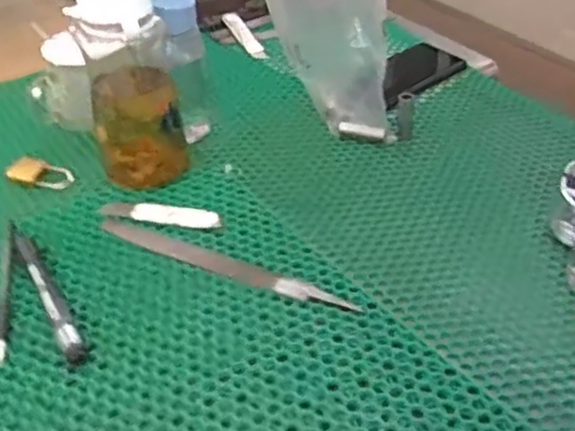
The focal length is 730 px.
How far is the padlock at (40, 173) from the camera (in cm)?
67.8
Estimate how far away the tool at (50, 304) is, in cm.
55.1
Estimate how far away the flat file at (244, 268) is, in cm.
58.8
